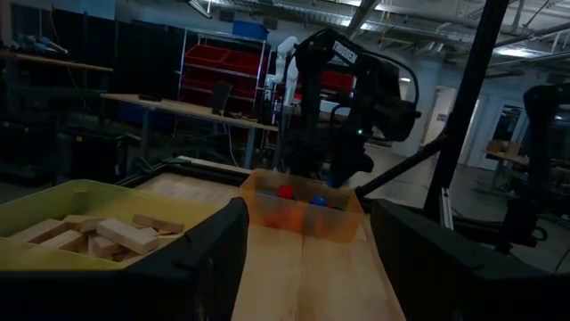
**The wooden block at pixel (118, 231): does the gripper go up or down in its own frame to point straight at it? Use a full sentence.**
In the tool frame, the vertical direction toward the wooden block at pixel (118, 231) is down.

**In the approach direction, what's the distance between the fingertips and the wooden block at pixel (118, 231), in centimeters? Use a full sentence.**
Counting only the direction the gripper points, the wooden block at pixel (118, 231) is ahead of the jaw tips by 21.6 centimeters.

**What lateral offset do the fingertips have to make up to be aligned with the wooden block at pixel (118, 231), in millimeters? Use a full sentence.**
The off-center distance of the wooden block at pixel (118, 231) from the gripper centerline is 226 millimeters to the left.

